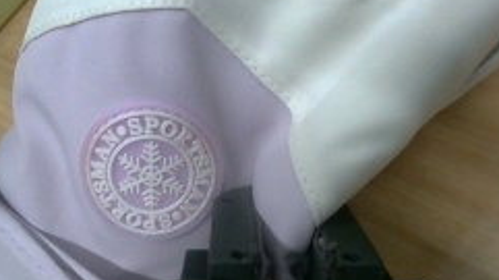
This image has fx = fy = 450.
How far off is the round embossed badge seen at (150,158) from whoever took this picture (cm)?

Roughly 8.8 cm

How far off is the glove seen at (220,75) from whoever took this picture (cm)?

Roughly 8.7 cm

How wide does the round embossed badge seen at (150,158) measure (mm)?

Roughly 25 mm

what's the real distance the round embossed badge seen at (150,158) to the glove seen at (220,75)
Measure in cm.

Roughly 2.1 cm

